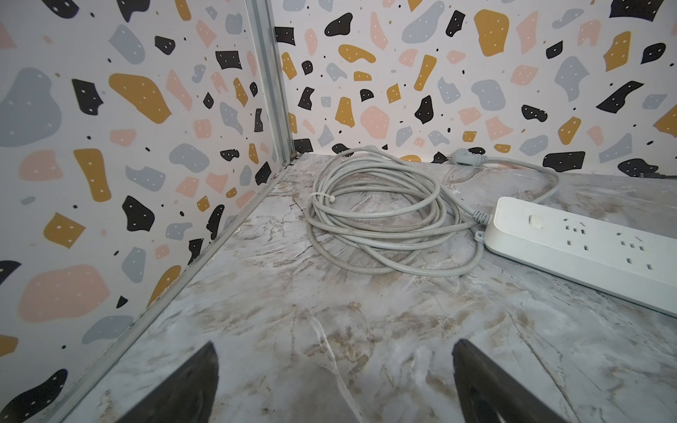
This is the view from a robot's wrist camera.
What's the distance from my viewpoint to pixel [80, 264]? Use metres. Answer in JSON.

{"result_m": 0.239}

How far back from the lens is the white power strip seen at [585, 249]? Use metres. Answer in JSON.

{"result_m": 0.230}

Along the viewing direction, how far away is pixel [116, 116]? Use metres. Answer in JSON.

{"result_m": 0.254}

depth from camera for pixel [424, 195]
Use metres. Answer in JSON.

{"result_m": 0.356}

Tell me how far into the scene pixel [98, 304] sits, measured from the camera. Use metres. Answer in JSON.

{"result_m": 0.255}

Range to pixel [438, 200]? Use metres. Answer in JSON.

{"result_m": 0.346}

